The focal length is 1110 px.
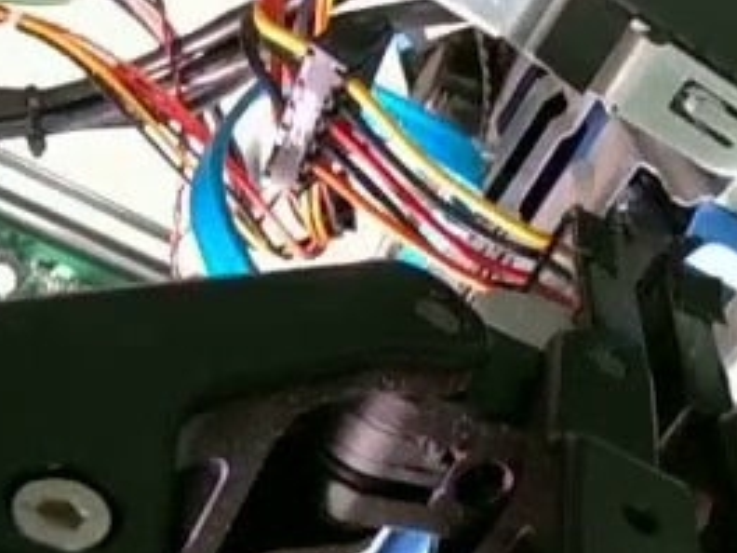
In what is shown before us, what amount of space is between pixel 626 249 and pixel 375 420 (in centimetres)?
6.1

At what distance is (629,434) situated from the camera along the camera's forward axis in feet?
0.359

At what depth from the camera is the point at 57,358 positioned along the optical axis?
3.35 inches

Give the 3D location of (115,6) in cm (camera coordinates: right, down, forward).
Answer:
(-6.2, -6.7, 30.1)

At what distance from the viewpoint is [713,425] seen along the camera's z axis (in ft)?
0.410

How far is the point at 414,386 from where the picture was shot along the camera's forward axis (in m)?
0.107

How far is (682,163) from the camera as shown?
0.575 ft

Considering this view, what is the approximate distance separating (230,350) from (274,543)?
0.072 ft

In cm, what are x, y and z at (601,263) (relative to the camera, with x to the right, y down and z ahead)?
(3.1, -0.2, 14.7)

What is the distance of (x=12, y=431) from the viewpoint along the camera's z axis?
0.077 m

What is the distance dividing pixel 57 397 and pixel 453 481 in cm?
4.4

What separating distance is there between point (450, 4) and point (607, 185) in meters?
0.054

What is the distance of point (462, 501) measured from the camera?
0.111 metres

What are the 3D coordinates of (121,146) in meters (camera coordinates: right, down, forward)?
(-0.067, -0.035, 0.327)

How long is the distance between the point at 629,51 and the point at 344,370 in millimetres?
73

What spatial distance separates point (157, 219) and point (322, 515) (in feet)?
0.776

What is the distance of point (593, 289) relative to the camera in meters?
0.140

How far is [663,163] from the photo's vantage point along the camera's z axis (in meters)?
0.179
